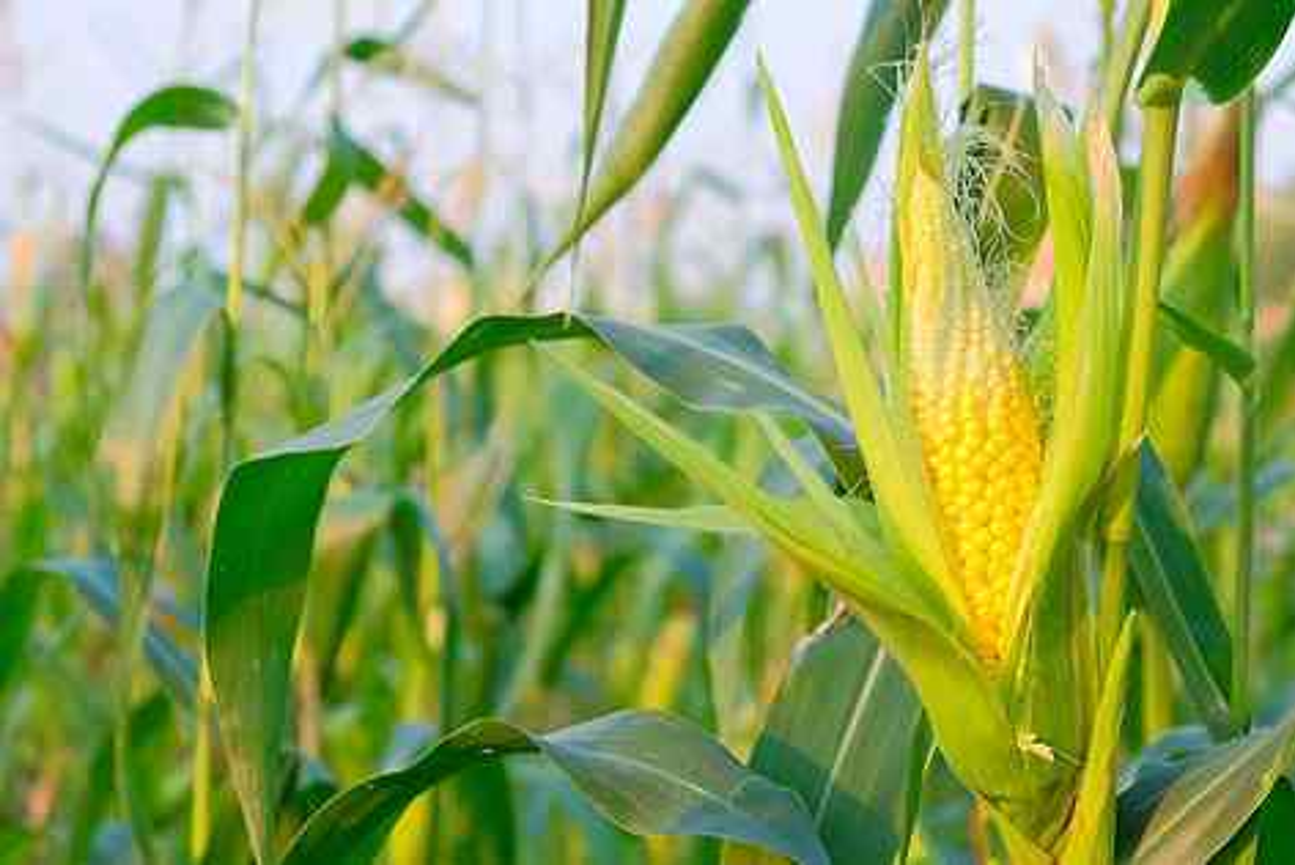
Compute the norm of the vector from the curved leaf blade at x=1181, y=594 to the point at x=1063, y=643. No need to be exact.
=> About 7 inches.
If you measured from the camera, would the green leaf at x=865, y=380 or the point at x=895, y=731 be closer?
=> The green leaf at x=865, y=380.
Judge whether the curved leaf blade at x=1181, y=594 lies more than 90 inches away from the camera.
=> No.
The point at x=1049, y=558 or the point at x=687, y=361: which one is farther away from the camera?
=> The point at x=687, y=361.
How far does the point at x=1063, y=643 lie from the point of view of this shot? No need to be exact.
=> About 40 inches.
